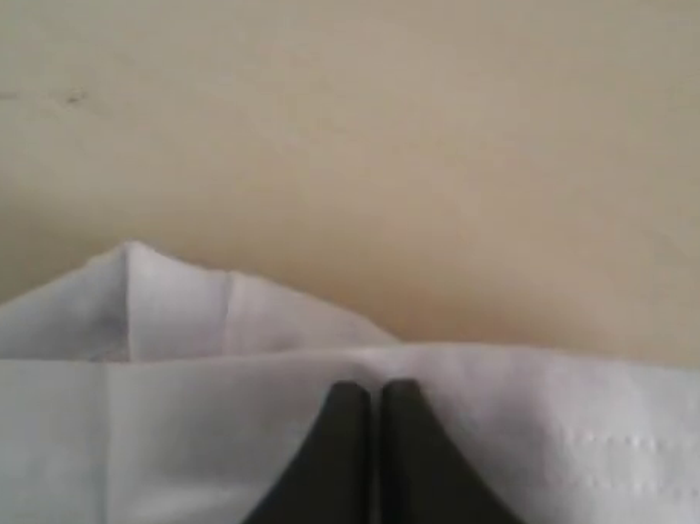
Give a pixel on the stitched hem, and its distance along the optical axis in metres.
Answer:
(628,434), 0.121 metres

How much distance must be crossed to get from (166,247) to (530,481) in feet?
0.265

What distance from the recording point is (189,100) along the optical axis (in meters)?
0.155

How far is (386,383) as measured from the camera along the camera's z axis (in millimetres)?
116

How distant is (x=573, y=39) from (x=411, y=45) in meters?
0.032

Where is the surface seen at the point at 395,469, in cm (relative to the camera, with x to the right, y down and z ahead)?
(0.6, 2.5, 9.2)

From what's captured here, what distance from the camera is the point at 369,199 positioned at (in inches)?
5.70

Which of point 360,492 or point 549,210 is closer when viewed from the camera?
point 360,492

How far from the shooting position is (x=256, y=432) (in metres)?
0.130

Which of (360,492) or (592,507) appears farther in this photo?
(592,507)

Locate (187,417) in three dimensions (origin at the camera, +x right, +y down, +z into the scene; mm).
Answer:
(-28, 27, 133)

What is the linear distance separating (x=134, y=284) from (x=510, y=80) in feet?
0.268

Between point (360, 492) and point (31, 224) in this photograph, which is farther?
point (31, 224)

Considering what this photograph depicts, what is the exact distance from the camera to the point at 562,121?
145mm

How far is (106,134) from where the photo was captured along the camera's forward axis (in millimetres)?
155

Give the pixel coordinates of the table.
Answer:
[383,81]

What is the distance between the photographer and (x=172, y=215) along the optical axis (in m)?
0.151

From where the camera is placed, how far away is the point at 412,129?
148 millimetres

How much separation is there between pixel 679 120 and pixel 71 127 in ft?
0.393
